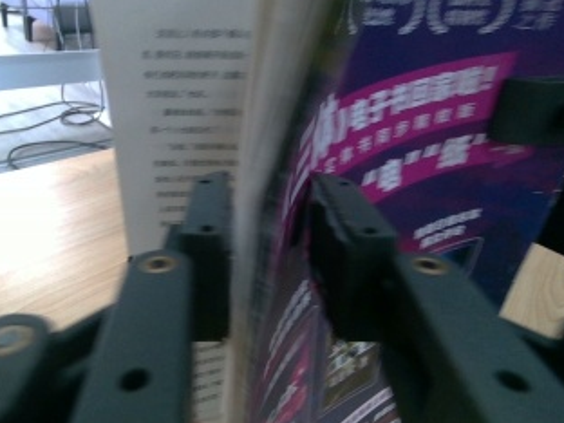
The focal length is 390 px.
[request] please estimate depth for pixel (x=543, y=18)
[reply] about 5.6 inches
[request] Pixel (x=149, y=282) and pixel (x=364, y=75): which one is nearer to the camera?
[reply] pixel (x=149, y=282)
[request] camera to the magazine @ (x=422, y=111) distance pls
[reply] about 5.5 inches
